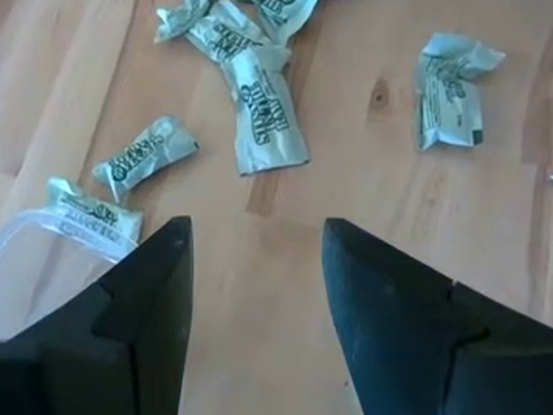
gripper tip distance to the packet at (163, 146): 0.141 m.
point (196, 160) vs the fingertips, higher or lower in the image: Higher.
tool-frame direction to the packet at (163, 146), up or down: Down.
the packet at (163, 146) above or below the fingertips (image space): Above.
